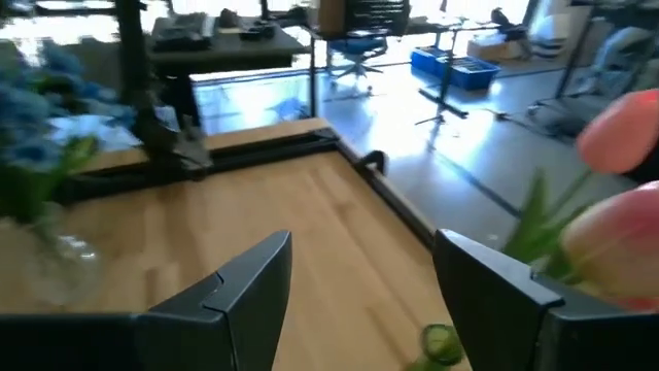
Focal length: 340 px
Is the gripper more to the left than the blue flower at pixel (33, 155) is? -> nope
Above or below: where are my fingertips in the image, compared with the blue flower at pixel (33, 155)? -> below
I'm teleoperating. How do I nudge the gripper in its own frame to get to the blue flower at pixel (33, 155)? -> left by 28.4 cm / down by 2.3 cm / forward by 19.2 cm
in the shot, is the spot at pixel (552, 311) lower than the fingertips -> yep
